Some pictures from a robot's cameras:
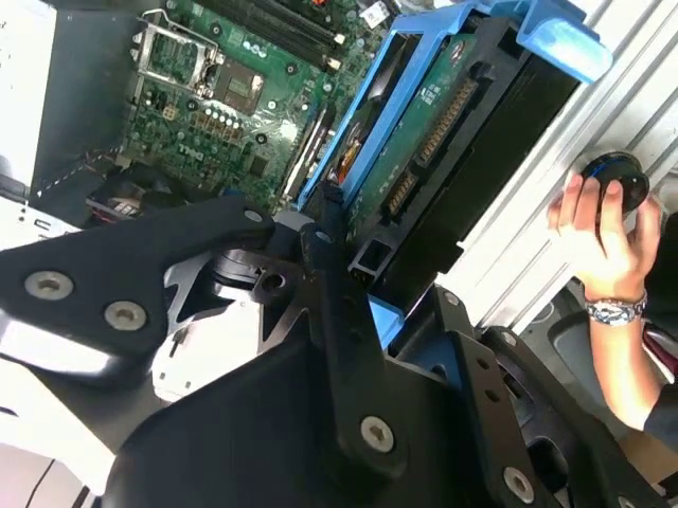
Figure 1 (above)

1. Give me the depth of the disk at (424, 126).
The camera is 11.2 centimeters from the disk at (424, 126).
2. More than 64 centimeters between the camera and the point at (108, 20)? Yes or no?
no
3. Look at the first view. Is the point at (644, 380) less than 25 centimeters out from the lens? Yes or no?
no
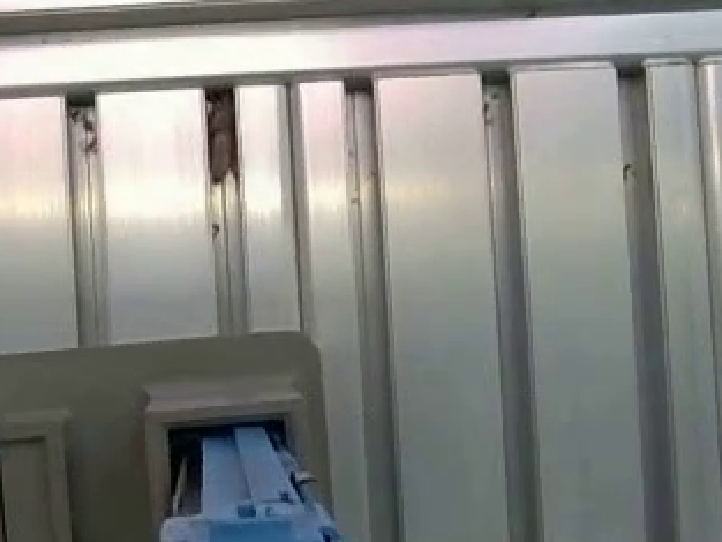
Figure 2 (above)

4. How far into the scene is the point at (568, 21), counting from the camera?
Depth: 27.8 centimeters.
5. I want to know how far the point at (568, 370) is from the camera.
27.6 centimeters, roughly.
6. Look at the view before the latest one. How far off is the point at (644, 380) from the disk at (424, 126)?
That's roughly 66.0 centimeters.
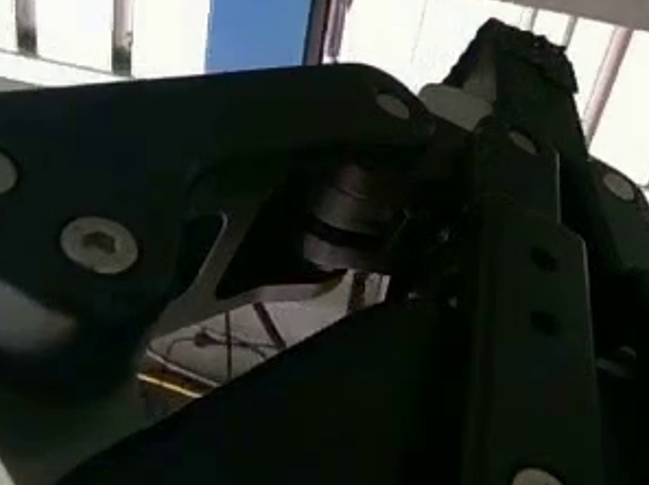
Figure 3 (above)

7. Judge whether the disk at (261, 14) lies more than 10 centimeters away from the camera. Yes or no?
yes
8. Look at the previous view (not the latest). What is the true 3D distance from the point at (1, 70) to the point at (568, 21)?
I get 16.5 centimeters.
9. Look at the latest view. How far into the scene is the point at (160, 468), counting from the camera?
That's 6.6 centimeters.
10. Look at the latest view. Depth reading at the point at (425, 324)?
I'd say 8.8 centimeters.
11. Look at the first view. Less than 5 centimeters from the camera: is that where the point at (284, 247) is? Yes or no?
no
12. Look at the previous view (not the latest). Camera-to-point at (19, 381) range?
23.9 centimeters.
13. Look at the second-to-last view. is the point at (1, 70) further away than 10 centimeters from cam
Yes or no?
yes
